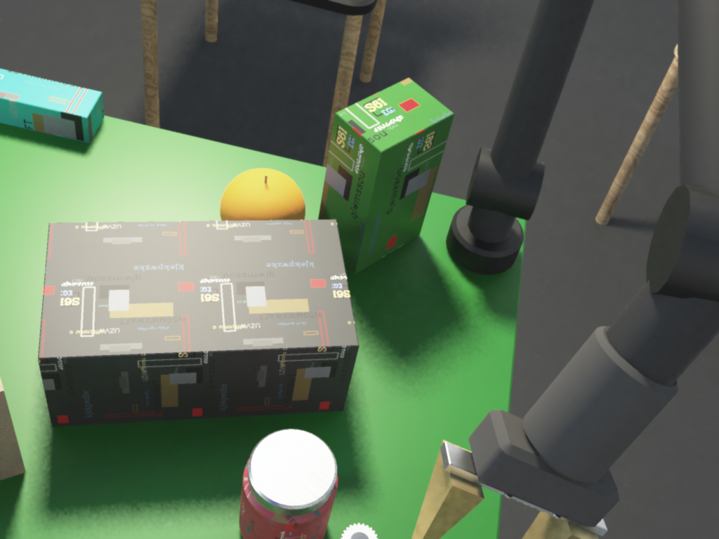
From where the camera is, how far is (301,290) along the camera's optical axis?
0.77 meters

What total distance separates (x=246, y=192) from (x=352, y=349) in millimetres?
211

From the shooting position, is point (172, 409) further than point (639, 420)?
Yes

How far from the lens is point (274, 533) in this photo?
0.68 m

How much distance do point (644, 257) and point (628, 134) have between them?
39.4cm

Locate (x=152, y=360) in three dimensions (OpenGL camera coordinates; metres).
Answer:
(-0.159, -0.070, -0.715)

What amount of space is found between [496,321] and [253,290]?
267mm

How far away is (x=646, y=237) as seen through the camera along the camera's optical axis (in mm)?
1995

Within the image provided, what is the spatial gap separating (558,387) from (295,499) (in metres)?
0.24

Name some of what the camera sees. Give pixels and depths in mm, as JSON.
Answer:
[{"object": "box", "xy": [194, 321], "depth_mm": 734}]

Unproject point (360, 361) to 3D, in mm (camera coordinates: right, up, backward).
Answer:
(1, -85, -854)

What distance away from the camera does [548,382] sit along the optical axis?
5.614 feet

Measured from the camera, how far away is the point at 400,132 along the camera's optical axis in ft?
2.67

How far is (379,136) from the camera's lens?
0.81 metres

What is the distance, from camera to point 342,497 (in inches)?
30.12

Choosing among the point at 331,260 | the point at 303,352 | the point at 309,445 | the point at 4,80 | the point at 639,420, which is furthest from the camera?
the point at 4,80

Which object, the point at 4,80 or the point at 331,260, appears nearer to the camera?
the point at 331,260

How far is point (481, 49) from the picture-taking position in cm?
234.6
